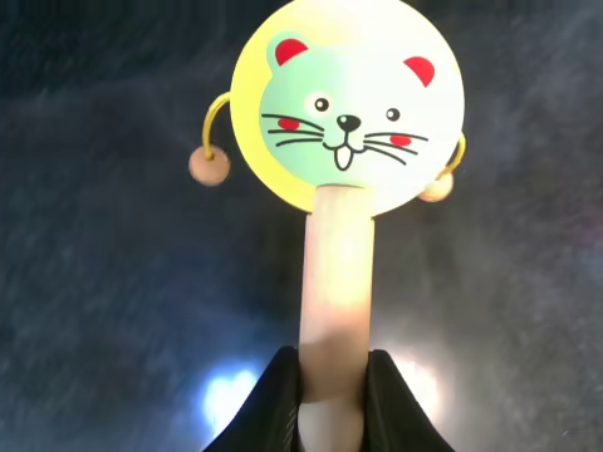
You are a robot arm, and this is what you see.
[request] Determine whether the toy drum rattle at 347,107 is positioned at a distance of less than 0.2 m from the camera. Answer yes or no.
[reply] Yes
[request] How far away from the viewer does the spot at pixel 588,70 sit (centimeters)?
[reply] I'd estimate 26.1 cm.
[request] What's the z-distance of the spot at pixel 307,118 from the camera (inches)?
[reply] That's 3.4 in.
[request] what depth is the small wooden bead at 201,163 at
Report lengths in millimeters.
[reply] 234 mm.
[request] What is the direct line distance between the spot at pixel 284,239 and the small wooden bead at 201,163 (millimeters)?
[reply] Just about 63 mm.
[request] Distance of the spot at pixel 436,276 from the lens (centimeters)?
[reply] I'd estimate 24.2 cm.
